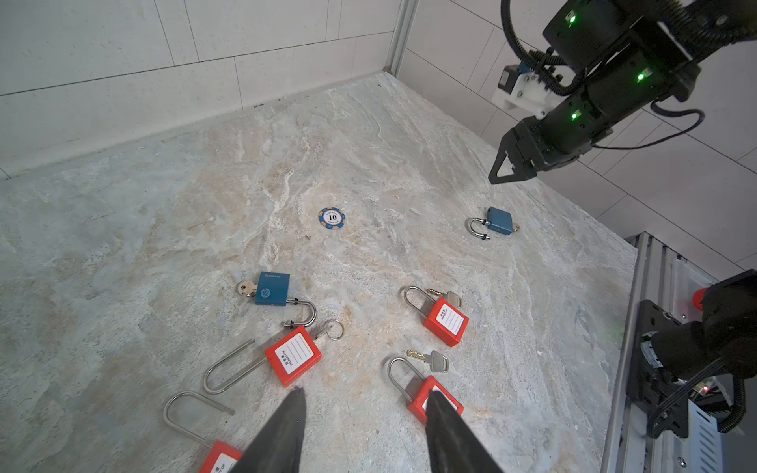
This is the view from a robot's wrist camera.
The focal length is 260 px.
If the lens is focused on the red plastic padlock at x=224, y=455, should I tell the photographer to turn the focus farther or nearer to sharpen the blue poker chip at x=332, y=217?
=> farther
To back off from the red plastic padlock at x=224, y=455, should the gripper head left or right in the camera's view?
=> right
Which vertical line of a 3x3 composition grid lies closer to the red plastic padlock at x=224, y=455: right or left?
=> left
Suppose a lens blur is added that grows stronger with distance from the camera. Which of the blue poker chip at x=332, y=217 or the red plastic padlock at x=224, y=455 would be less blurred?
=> the red plastic padlock
